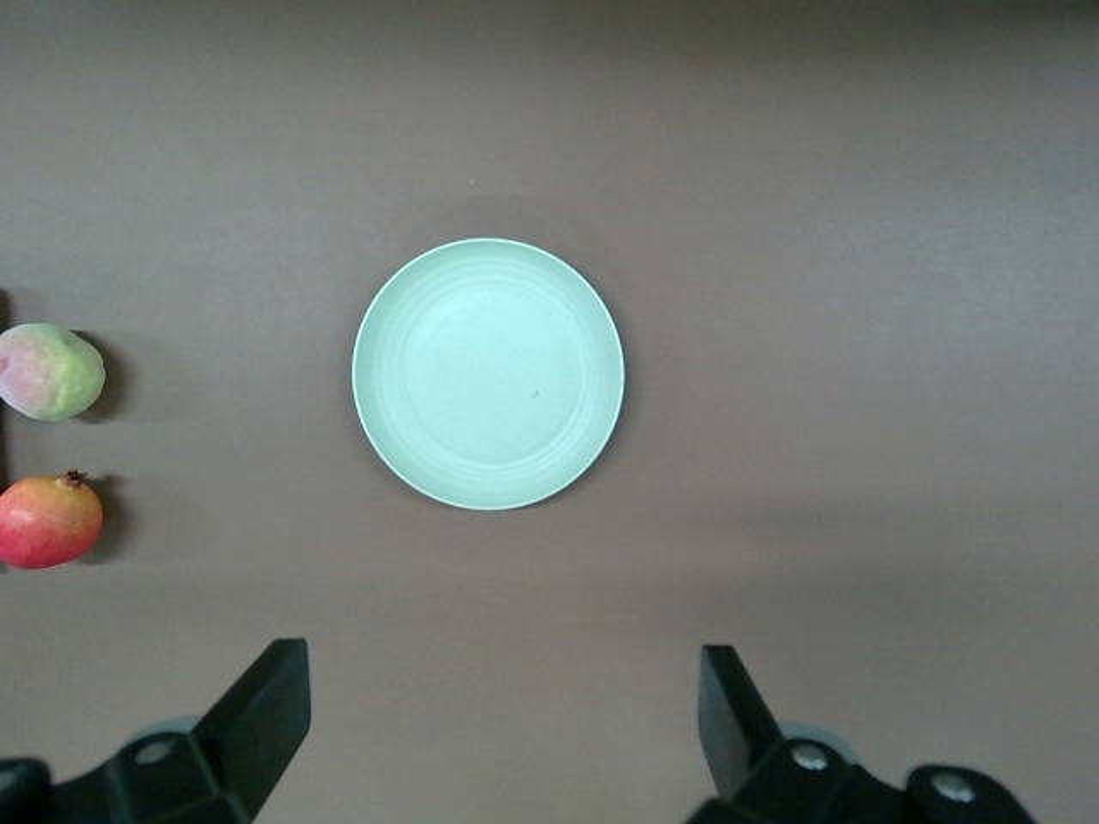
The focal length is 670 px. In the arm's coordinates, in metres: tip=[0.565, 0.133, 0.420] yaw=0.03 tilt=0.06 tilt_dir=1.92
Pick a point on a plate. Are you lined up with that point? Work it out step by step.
Plate: pixel (490, 368)
Where the gripper would land: (545, 455)
Offset right in the picture ≈ -0.046 m
Offset up in the picture ≈ 0.074 m
Picture right, in the arm's axes = (cos(yaw), sin(yaw)) = (cos(0.03), sin(0.03)) = (1.000, 0.030)
Picture up, in the arm's axes = (-sin(yaw), cos(yaw)) = (-0.030, 1.000)
Move = offset right · picture right + offset up · picture up = -0.046 · (1.000, 0.030) + 0.074 · (-0.030, 1.000) = (-0.048, 0.073) m
Goal = tip + move = (0.565, 0.133) + (-0.048, 0.073) = (0.517, 0.206) m
Distance to move = √((-0.048)² + 0.073²) = 0.087 m
Lined up (within 0.02 m)? 0.087 ≥ 0.02, so no
